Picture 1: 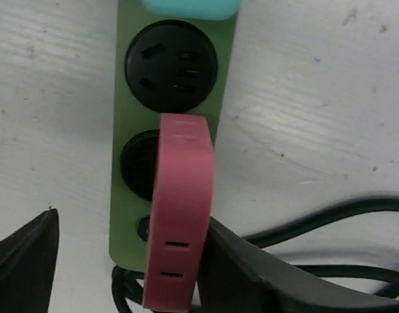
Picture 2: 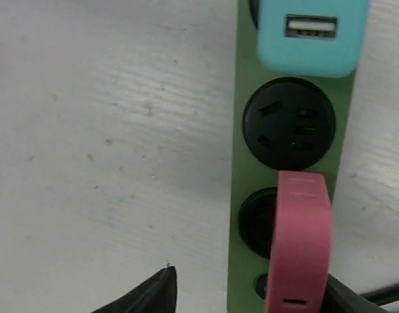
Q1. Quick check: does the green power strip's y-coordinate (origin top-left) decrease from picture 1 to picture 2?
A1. No.

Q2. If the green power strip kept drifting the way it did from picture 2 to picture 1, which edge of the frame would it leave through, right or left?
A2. Left.

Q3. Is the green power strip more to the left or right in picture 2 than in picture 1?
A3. Right.

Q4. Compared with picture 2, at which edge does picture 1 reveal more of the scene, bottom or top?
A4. Bottom.

